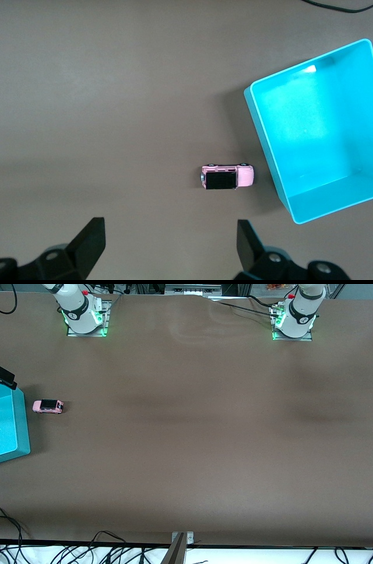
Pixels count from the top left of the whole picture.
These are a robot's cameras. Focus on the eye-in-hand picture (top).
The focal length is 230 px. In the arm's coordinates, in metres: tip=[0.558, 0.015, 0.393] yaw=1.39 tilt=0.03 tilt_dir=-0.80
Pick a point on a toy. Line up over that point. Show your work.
Toy: pixel (228, 177)
Where the gripper would land: (185, 142)
Error right in the picture ≈ 0.100 m
Error up in the picture ≈ -0.078 m
Picture right, in the arm's axes = (cos(yaw), sin(yaw)) = (cos(1.39), sin(1.39)) = (0.180, 0.984)
Picture up, in the arm's axes = (-sin(yaw), cos(yaw)) = (-0.984, 0.180)
Move = error right × picture right + error up × picture up = 0.100 × (0.180, 0.984) + (-0.078) × (-0.984, 0.180) = (0.095, 0.084) m
Target = tip + move = (0.558, 0.015) + (0.095, 0.084) = (0.653, 0.099) m
Length of the move = √(0.095² + 0.084²) = 0.127 m
Lined up before the move (within 0.02 m)? 0.127 ≥ 0.02, so no
